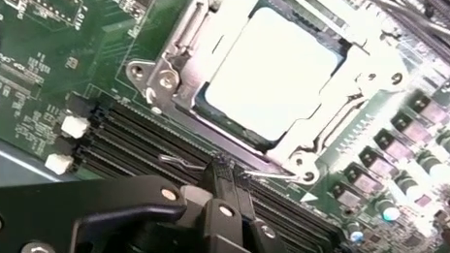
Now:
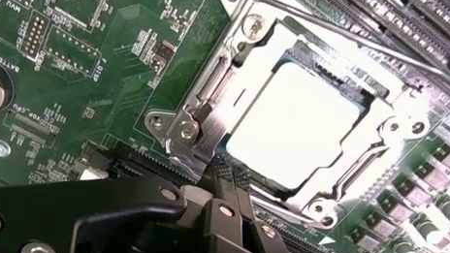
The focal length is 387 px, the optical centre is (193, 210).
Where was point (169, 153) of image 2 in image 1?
[150, 104]
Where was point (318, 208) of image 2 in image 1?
[299, 162]
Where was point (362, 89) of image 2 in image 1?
[339, 38]
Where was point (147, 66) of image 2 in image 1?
[127, 14]
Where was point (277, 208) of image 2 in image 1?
[258, 162]
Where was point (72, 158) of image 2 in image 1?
[57, 109]
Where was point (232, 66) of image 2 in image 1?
[209, 12]
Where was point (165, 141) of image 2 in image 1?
[146, 91]
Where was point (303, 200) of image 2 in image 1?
[283, 153]
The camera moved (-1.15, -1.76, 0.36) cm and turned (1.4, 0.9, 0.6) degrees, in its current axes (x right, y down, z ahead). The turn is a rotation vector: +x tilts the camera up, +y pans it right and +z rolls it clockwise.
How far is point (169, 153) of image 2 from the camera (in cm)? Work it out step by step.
Match in image 1: (150, 104)
Lens distortion: small
Corrected for the turn = (150, 104) rotated by (-1.4, -0.9, -0.6) degrees = (143, 114)
Shift in y = 114 - 153 = -39 px
Pixels from centre = 114 - 210 = -96 px
Depth = (focal length * move down - pixels from centre * move ahead) / shift = (387 * (-1.76) - (-96) * 0.36) / (-39) = (-681.12 - (-34.56)) / (-39) = -646.56 / (-39) = 16.6 cm
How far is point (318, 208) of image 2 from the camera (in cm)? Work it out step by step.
Match in image 1: (299, 162)
Lens distortion: small
Corrected for the turn = (299, 162) rotated by (-1.4, -0.9, -0.6) degrees = (292, 171)
Shift in y = 171 - 208 = -37 px
Pixels from centre = 171 - 210 = -39 px
Depth = (focal length * move down - pixels from centre * move ahead) / shift = (387 * (-1.76) - (-39) * 0.36) / (-37) = (-681.12 - (-14.04)) / (-37) = -667.08 / (-37) = 18.0 cm
